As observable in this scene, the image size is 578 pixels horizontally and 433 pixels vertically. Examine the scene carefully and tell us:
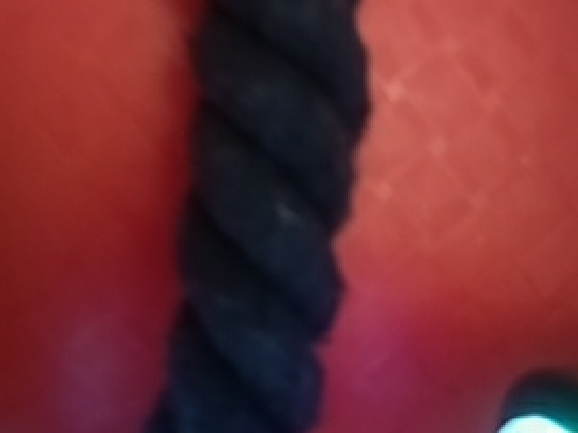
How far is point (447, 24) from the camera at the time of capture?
0.074 meters

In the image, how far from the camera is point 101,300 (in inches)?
2.76

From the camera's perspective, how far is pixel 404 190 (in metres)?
0.075

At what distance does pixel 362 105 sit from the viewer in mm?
62

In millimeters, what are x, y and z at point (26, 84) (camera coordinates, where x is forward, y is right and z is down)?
(67, -28, -14)

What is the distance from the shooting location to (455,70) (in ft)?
0.244

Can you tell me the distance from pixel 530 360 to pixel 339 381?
24mm

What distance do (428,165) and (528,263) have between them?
1.8cm

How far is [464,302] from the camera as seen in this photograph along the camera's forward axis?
0.077 meters

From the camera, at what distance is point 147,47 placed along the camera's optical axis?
6.9 centimetres

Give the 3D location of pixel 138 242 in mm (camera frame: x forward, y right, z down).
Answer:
(70, -17, 3)

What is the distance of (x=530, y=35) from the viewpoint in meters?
0.076

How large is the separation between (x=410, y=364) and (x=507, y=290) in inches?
0.59

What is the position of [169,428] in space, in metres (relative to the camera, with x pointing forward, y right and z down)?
(0.062, -0.012, 0.021)

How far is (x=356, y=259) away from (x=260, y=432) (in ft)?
0.077

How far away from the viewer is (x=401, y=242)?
75mm
